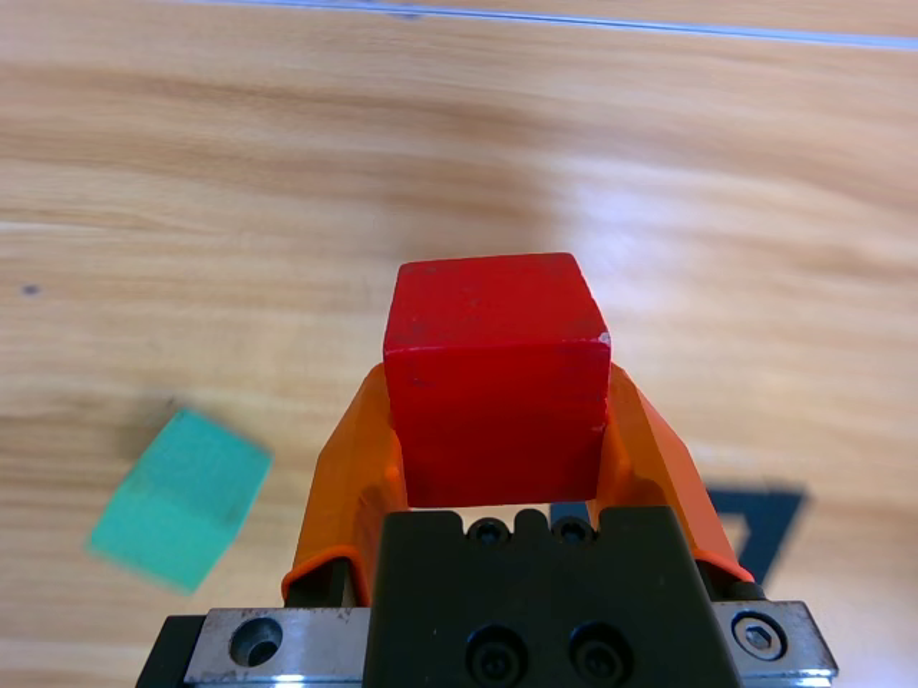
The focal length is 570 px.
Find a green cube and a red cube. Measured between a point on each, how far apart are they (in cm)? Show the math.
Green cube: at (181, 498), depth ≈ 18.4 cm
Red cube: at (495, 371), depth ≈ 10.5 cm
Gap across the image ≈ 10.7 cm
Depth gap = 18.4 - 10.5 = 7.9 cm
Total distance = √(gap across the image² + depth gap²) = √(10.7² + 7.9²) = 13.3 cm
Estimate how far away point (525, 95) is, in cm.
15.7
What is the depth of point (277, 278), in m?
0.185
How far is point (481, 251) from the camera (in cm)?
17.9
